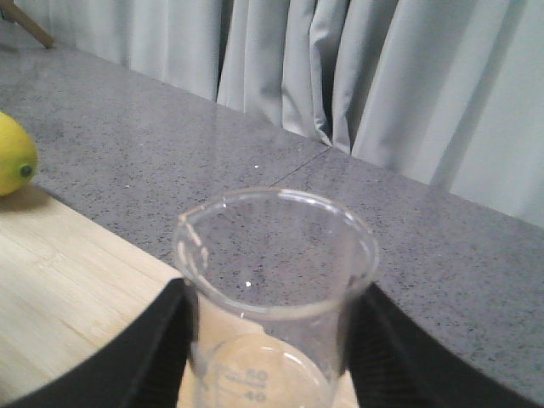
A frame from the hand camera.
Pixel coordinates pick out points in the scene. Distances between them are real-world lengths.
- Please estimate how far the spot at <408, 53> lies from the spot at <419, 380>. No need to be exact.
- 47 cm.
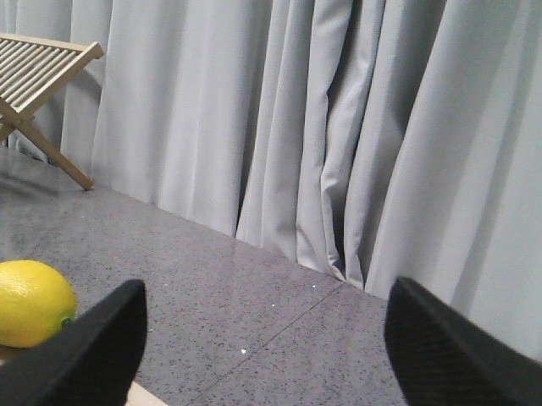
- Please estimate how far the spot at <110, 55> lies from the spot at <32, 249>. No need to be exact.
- 41 cm.
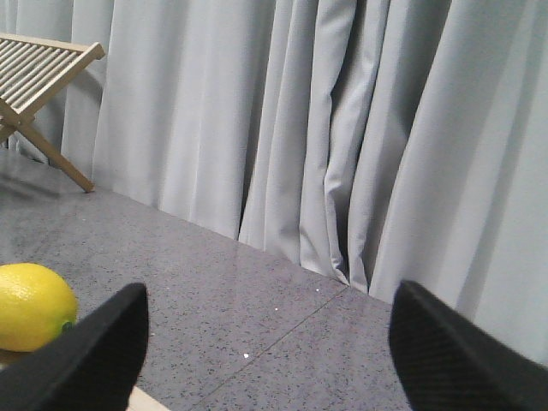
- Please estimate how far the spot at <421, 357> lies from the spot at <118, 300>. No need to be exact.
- 7 cm.
